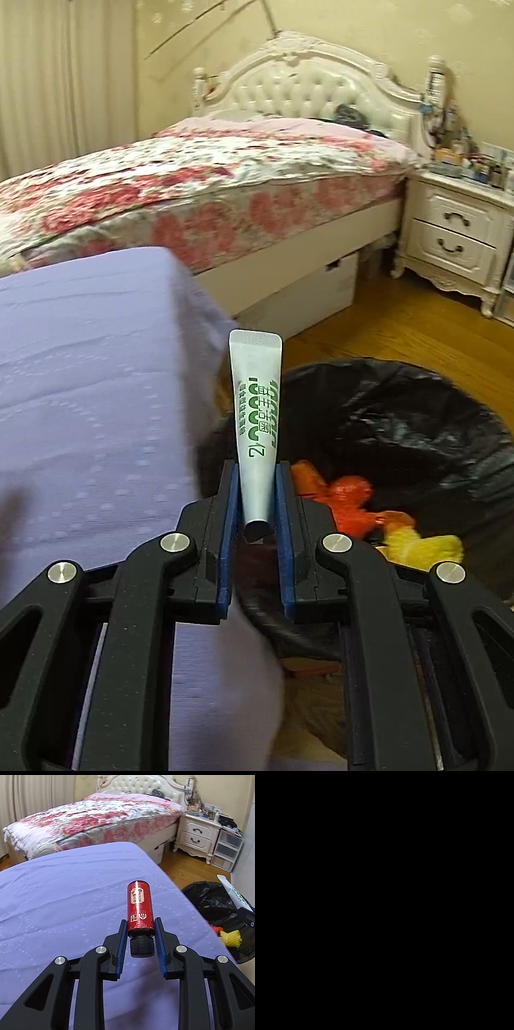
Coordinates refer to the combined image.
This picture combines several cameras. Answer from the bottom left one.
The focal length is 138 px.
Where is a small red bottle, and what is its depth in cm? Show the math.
Pixel: (140, 907)
Edge pixels: (127, 919), (153, 918)
Size in pixels = sqrt((153 - 127)^2 + (919 - 918)^2) = 26 px
Real size ≈ 2.2 cm
Distance = focal length * real size / size in pixels = 138 * 2.2 / 26 = 11.7 cm
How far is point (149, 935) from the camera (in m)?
0.109
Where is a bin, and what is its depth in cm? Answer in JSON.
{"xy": [208, 896], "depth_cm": 39.5}
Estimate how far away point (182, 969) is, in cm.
6.2
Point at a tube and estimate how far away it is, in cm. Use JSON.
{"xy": [234, 894], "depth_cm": 16.9}
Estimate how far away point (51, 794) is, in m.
1.807
